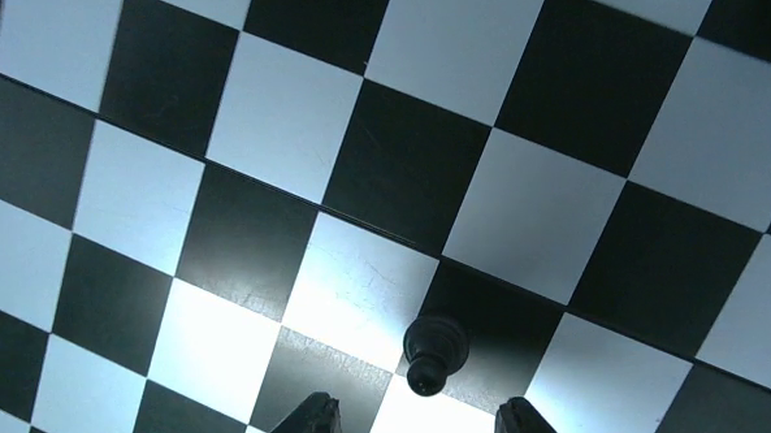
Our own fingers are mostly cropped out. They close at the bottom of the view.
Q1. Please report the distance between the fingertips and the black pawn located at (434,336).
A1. 24 mm from the fingertips.

